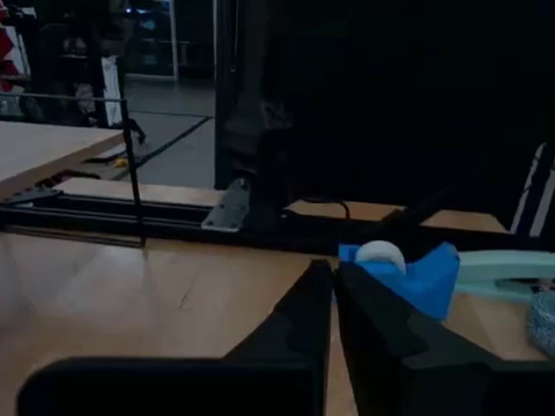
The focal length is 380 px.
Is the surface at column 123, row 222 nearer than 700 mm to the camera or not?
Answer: Yes.
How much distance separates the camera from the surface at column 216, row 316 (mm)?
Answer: 373 mm.
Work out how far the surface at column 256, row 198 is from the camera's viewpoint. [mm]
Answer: 475 mm.
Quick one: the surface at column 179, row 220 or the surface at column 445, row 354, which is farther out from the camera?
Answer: The surface at column 179, row 220.
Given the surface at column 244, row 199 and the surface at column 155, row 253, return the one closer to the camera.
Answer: The surface at column 155, row 253.
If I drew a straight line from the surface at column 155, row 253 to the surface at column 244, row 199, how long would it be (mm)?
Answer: 155 mm.
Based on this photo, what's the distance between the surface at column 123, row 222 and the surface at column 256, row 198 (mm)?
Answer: 181 mm.
